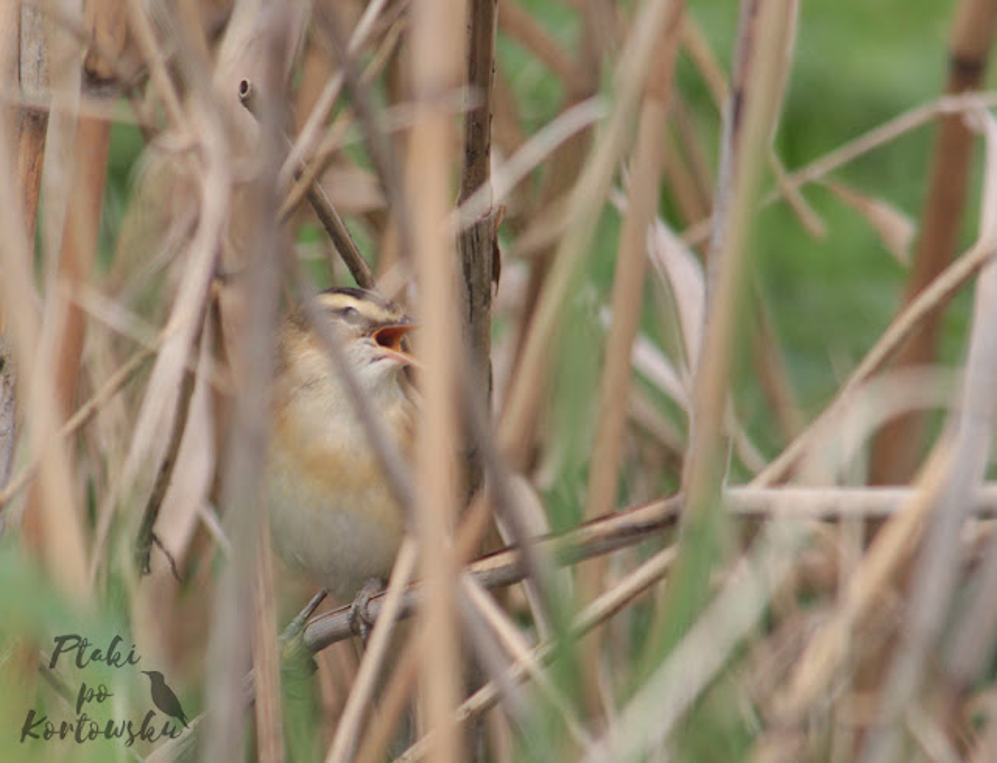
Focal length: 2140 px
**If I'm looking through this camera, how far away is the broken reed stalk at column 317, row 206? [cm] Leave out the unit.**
48.7

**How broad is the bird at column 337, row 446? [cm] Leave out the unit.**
3.9

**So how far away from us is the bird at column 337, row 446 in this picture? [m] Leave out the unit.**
0.599

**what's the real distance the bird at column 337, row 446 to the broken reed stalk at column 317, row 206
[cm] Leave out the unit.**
12.6

